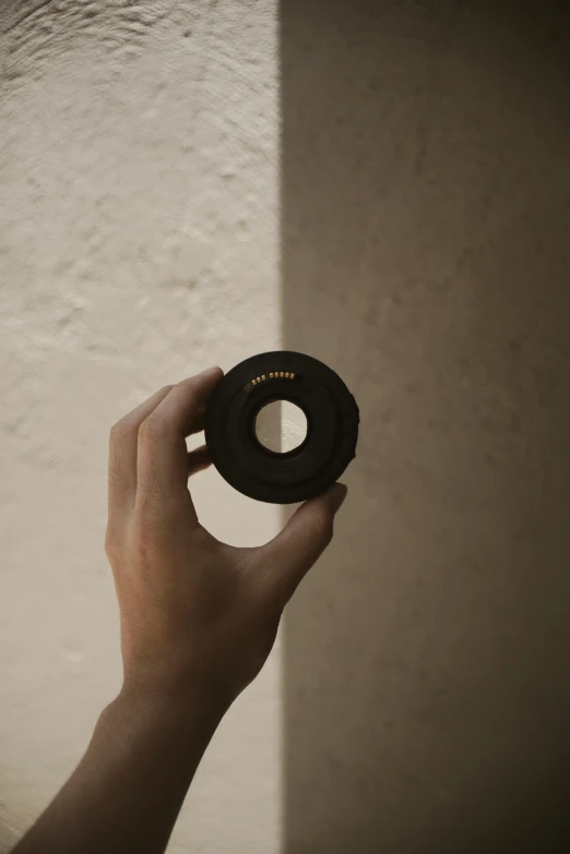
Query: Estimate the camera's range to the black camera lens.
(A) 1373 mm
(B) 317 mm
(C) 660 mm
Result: (B)
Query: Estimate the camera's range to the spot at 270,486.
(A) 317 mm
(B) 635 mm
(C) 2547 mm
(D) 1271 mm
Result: (A)
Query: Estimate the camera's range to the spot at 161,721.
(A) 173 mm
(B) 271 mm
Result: (B)
